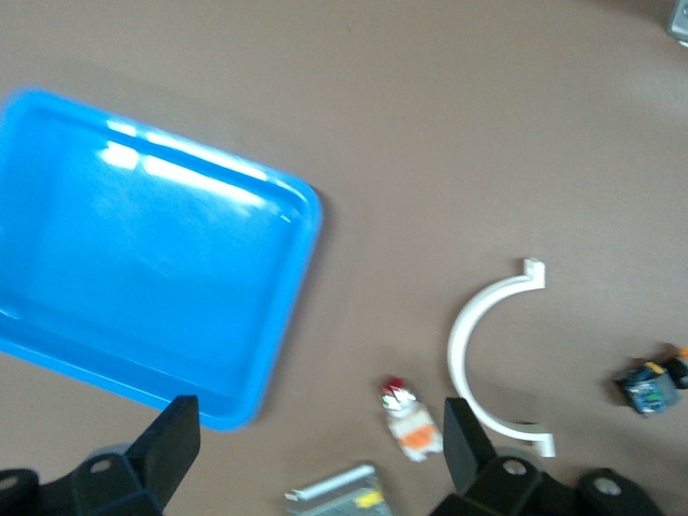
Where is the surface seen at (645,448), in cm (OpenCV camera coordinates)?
(31.0, 19.4, 42.9)

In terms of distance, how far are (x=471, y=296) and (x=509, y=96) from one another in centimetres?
20.2

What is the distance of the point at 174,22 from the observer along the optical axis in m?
0.417

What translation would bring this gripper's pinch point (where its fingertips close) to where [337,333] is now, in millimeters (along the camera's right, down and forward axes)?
(0, 12, 269)

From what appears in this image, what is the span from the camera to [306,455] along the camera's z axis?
0.443 m

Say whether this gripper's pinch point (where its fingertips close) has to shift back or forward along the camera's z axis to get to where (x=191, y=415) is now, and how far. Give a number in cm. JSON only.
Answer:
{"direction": "back", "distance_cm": 2.0}

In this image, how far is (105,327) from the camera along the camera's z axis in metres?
0.441

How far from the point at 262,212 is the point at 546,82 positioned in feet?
1.018

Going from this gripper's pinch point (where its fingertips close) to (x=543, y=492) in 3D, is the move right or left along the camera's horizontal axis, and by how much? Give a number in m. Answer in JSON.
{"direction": "right", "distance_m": 0.058}

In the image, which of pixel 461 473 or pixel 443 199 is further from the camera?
pixel 443 199

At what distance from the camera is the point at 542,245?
1.374 ft

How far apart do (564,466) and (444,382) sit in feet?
0.512

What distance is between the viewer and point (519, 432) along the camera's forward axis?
1.344ft

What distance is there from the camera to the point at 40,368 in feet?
1.467

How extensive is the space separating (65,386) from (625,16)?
68.6cm

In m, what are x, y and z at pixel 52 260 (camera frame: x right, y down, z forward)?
(-0.314, -0.002, 0.438)

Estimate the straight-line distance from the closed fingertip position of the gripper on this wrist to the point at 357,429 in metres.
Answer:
0.299

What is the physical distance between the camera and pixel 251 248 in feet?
1.410

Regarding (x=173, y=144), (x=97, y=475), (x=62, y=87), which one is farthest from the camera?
(x=62, y=87)

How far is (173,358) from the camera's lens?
441 millimetres

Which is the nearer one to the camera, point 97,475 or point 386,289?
point 97,475

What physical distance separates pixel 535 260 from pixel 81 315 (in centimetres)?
47.3

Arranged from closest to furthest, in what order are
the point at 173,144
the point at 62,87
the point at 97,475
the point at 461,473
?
the point at 97,475, the point at 461,473, the point at 173,144, the point at 62,87

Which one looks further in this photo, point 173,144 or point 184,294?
point 184,294

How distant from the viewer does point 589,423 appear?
1.410 feet

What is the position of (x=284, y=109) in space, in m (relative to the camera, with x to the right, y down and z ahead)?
(-0.063, -0.155, 0.419)

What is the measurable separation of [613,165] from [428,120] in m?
0.189
